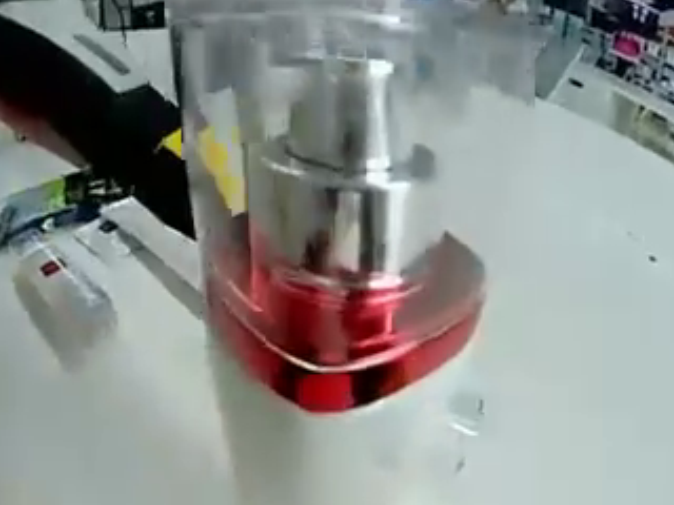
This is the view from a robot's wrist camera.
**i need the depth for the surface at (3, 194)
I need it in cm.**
Roughly 37.8 cm from the viewpoint.

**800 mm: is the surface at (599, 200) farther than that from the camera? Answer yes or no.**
No.

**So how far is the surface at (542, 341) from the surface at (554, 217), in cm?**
It's about 18.4 cm.

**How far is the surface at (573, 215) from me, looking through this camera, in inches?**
Roughly 15.4 in.

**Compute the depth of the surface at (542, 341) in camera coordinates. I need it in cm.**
It's about 23.8 cm away.

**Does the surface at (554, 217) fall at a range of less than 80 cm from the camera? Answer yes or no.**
Yes.

